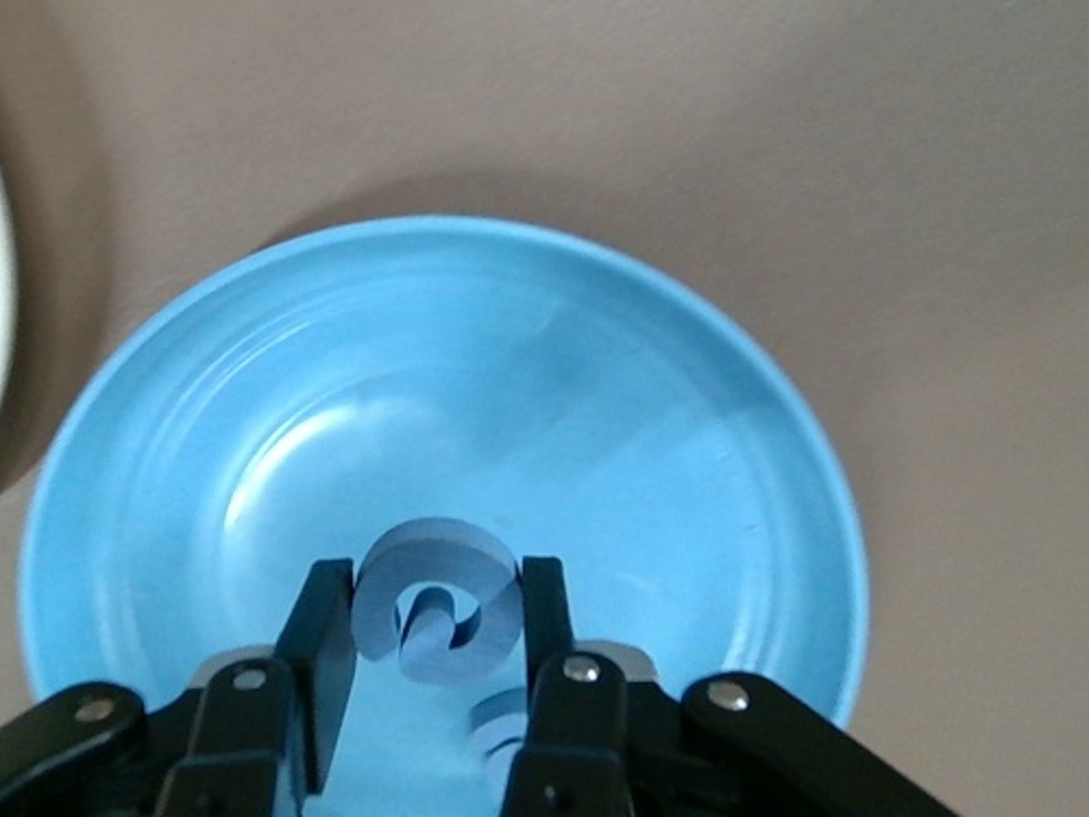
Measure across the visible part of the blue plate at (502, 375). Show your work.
Physical size ≈ 17.8 cm
Edges: (52, 455), (842, 475)
Size in pixels = sqrt((842 - 52)^2 + (475 - 455)^2) = 790 px
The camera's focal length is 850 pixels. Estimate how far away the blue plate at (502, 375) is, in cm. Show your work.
Distance = focal length * physical size / size in pixels = 850 * 17.8 / 790 = 19.2 cm
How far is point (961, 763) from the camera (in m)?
0.233
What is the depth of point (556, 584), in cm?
14.5
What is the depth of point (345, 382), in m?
0.208
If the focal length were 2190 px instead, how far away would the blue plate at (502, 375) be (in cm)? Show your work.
Distance = focal length * physical size / size in pixels = 2190 * 17.8 / 790 = 49.3 cm
